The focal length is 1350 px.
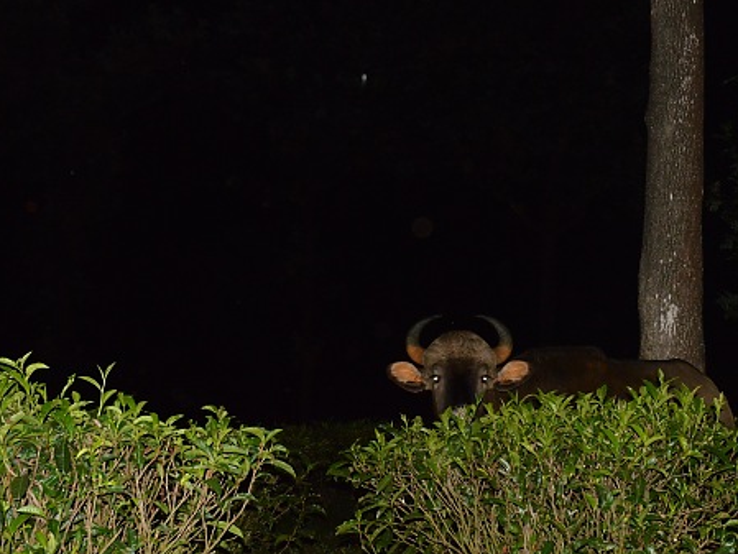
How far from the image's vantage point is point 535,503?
7.23m

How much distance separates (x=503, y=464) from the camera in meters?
7.19

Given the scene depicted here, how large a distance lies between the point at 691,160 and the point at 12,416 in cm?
844

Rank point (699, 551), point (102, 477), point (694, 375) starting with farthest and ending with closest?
point (694, 375) → point (699, 551) → point (102, 477)

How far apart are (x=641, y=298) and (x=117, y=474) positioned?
7822 mm

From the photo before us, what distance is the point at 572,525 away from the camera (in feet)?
23.3

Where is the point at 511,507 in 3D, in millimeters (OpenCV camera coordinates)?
(762, 1227, 7176)

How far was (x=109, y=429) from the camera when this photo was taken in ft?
20.5

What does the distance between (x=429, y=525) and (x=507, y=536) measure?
58 cm

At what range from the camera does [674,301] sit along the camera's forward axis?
12888 mm

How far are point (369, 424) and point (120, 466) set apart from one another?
25.8 feet

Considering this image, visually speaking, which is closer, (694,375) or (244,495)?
(244,495)

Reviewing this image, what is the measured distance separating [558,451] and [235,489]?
1.77 metres

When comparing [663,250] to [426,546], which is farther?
[663,250]

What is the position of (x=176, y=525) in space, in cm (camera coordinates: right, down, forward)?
(-94, 122, 673)

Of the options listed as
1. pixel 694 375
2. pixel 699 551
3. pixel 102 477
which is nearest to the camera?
pixel 102 477

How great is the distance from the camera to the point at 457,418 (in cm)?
811

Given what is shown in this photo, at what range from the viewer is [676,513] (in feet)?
23.4

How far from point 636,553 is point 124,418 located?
9.01ft

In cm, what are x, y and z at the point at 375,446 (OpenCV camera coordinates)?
(4, 99, 791)

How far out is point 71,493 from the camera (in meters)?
6.13

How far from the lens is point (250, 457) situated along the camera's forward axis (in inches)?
254

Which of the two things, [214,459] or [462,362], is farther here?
[462,362]
